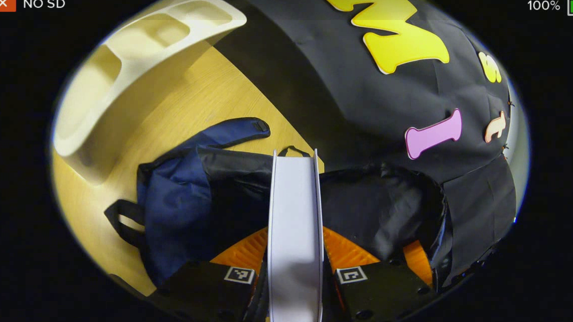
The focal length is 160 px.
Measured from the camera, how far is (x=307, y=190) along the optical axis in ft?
0.38

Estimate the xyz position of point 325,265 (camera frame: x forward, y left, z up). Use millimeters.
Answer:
(79, -24, -76)

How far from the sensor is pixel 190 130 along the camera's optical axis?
23.1 cm

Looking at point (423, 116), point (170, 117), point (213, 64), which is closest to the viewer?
point (170, 117)

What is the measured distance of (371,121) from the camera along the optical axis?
43.2cm

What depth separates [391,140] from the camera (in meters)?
0.45

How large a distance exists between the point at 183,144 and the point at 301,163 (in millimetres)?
187

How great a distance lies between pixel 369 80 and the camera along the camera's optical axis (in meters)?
0.34

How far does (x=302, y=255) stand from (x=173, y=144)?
0.24 metres

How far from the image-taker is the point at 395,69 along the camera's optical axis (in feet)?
0.93

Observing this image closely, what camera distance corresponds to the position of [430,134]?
14.69 inches

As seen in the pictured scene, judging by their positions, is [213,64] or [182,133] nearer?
[182,133]

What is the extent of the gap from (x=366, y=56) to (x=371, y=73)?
0.06m

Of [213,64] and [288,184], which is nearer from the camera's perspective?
[288,184]

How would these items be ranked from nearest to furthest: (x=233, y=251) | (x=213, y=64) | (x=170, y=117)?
(x=233, y=251) → (x=170, y=117) → (x=213, y=64)

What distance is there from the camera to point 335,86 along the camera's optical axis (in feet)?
1.22

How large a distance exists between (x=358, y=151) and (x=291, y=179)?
0.49m

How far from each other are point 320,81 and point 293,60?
9.6 cm

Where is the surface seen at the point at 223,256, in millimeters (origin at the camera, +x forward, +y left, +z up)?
(83, 44, -72)

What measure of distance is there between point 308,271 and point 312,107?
45.7 centimetres

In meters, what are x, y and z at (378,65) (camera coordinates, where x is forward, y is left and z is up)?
(0.294, -0.234, 0.288)

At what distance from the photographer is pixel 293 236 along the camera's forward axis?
9.6 centimetres

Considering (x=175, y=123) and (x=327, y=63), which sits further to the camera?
(x=327, y=63)
